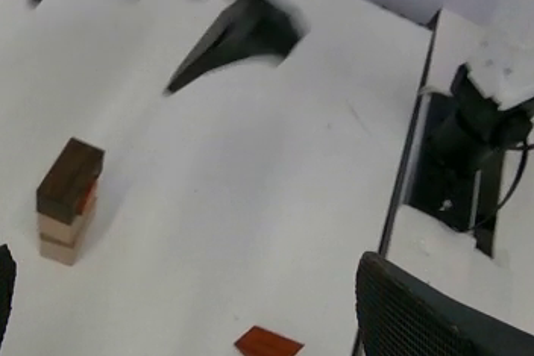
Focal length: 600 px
Must the end effector translate rightward to align with the reddish-brown wood block @ column 269, row 352? Return JSON.
Answer:
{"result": true}
How far forward must the end effector still travel before its fingertips draw even with the reddish-brown wood block @ column 269, row 352? [mm] Return JSON.
Answer:
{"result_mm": 141}
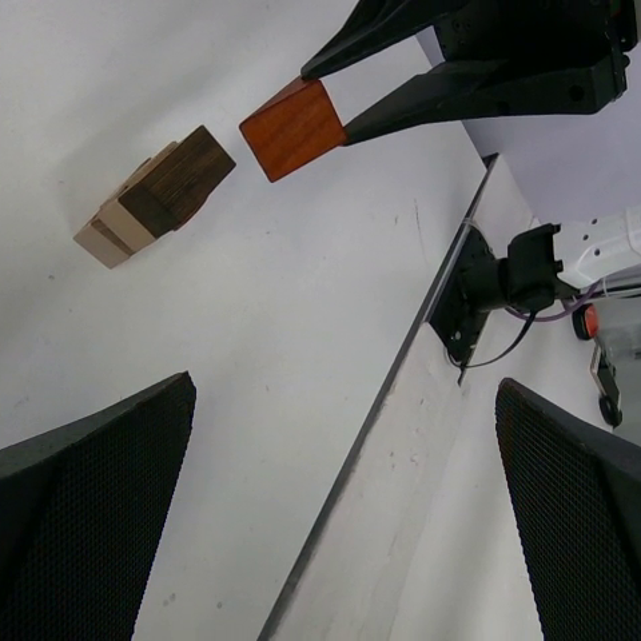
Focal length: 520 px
Must the end effector translate rightward to align with the small reddish-brown rectangular wooden block @ column 298, row 126? Return JSON.
Answer:
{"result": false}
How far forward must the end effector still travel before its fingertips draw even with the small reddish-brown rectangular wooden block @ column 298, row 126? [mm] Return JSON.
Answer:
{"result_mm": 132}
